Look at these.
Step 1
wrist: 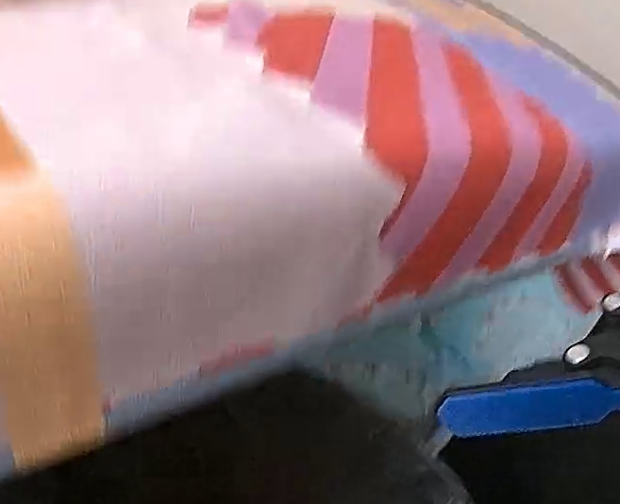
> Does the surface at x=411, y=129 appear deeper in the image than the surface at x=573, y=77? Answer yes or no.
No
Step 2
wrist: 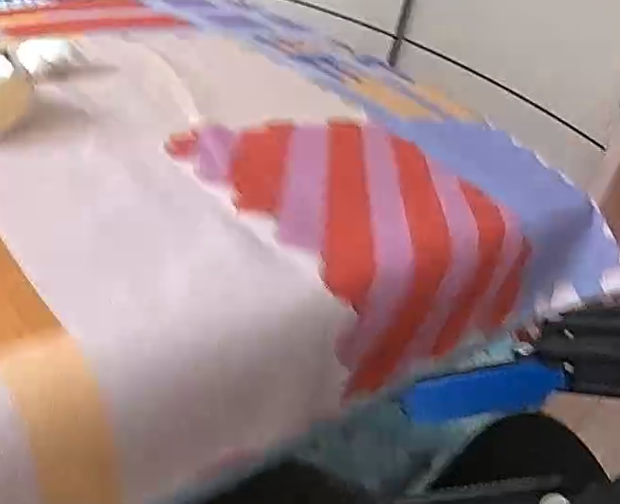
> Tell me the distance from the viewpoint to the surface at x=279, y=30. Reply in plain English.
The distance between the lens and the surface at x=279, y=30 is 23.2 inches.
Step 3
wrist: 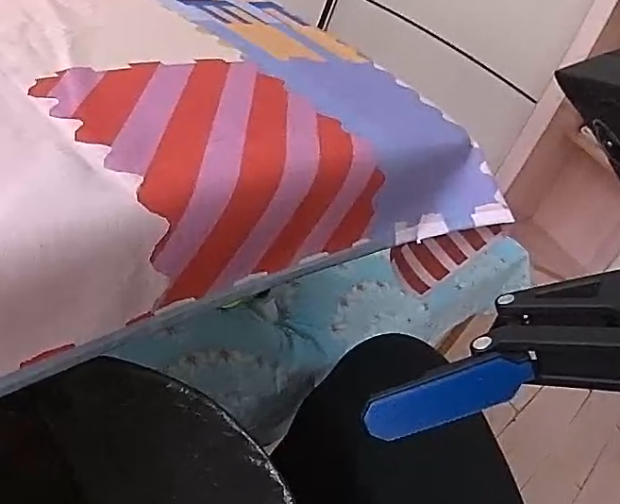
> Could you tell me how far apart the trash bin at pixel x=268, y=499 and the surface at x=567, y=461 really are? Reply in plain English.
The estimated distance from the surface at x=567, y=461 to the trash bin at pixel x=268, y=499 is 53.9 inches.
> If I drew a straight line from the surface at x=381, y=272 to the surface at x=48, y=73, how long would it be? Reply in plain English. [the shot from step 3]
The distance from the surface at x=381, y=272 to the surface at x=48, y=73 is 20.9 inches.
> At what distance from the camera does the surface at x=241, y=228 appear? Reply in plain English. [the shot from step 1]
Measured from the camera, the surface at x=241, y=228 is 6.0 inches away.
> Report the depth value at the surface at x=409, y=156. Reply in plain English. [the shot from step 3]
Relative to the camera, the surface at x=409, y=156 sits at a depth of 16.0 inches.
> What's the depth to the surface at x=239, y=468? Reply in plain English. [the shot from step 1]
By my estimate, the surface at x=239, y=468 is 10.0 inches from the camera.
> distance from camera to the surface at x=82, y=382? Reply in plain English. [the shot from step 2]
In camera coordinates, the surface at x=82, y=382 has a depth of 6.0 inches.
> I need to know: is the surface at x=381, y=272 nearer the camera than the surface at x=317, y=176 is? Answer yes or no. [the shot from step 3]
No
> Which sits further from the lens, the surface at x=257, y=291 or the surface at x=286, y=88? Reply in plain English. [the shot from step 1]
Between the surface at x=257, y=291 and the surface at x=286, y=88, the one that lies farther from the camera is the surface at x=286, y=88.
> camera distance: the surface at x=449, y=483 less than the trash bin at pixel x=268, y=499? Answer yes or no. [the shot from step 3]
No
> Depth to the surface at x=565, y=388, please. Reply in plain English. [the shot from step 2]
The scene depth at the surface at x=565, y=388 is 7.5 inches.
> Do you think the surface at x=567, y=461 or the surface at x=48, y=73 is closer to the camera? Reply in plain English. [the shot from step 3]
Comparing how far the surface at x=567, y=461 and the surface at x=48, y=73 are from the camera, the nearer is the surface at x=48, y=73.
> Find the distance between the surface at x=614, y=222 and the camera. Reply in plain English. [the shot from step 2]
The estimated depth of the surface at x=614, y=222 from the camera is 69.3 inches.
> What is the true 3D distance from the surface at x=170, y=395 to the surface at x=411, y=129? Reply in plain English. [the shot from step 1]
The surface at x=411, y=129 lies at a distance from the surface at x=170, y=395 of about 5.1 inches.
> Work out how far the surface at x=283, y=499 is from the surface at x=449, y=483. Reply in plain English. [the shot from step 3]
The estimated distance from the surface at x=449, y=483 to the surface at x=283, y=499 is 6.2 inches.
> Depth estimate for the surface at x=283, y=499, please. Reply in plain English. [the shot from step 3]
By my estimate, the surface at x=283, y=499 is 11.5 inches from the camera.
